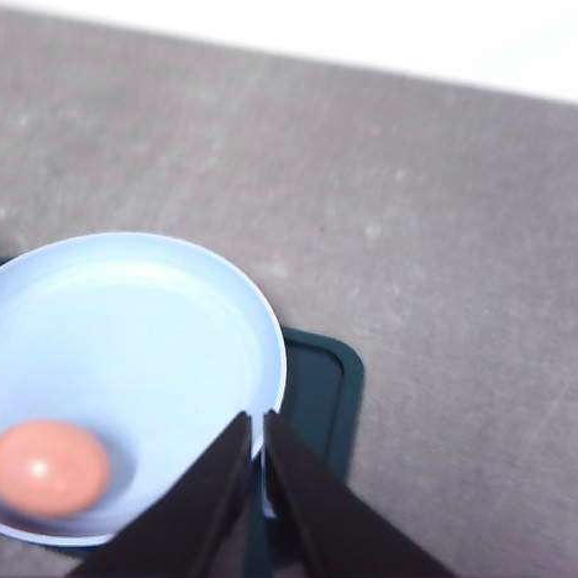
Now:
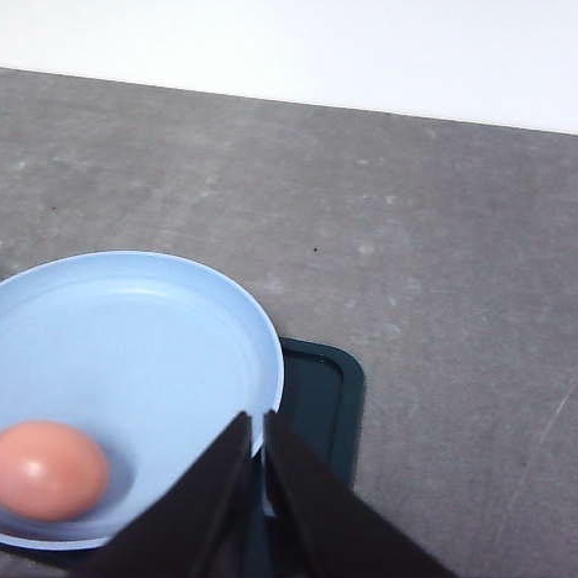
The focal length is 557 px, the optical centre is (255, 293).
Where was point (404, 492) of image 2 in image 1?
[396, 489]
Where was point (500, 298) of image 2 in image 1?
[504, 289]
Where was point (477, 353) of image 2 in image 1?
[476, 348]
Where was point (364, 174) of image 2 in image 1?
[376, 145]
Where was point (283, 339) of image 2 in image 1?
[285, 328]
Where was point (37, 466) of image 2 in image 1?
[42, 466]
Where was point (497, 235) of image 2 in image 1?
[506, 219]
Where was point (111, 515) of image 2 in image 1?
[113, 509]
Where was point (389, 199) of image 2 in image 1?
[399, 174]
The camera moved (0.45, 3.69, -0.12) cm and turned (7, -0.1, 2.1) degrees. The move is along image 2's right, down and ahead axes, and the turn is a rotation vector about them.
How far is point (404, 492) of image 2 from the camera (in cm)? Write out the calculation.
Match in image 1: (396, 489)
Lens distortion: small
Without the rotation = (396, 489) rotated by (-7, 0.1, -2.1) degrees = (413, 564)
Parallax in y = 564 − 492 = 72 px
Pixels from centre = 564 − 293 = 271 px
Depth = (focal length × move down − pixels from centre × move ahead) / parallax = (557 × 3.69 − 271 × (-0.12)) / 72 = (2055.33 − (-32.52)) / 72 = 2087.85 / 72 = 29.0 cm
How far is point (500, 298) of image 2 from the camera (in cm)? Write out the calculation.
Match in image 1: (504, 289)
Lens distortion: small
Without the rotation = (504, 289) rotated by (-7, 0.1, -2.1) degrees = (508, 348)
Parallax in y = 348 − 298 = 50 px
Pixels from centre = 348 − 293 = 55 px
Depth = (focal length × move down − pixels from centre × move ahead) / parallax = (557 × 3.69 − 55 × (-0.12)) / 50 = (2055.33 − (-6.6)) / 50 = 2061.93 / 50 = 41.2 cm
